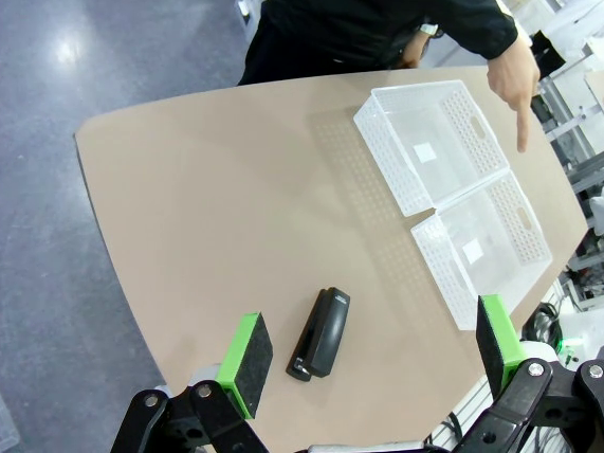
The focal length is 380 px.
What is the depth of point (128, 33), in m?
1.451
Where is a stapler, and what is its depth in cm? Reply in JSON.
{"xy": [321, 331], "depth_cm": 42.6}
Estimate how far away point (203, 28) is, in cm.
167.0
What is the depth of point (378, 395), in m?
0.482
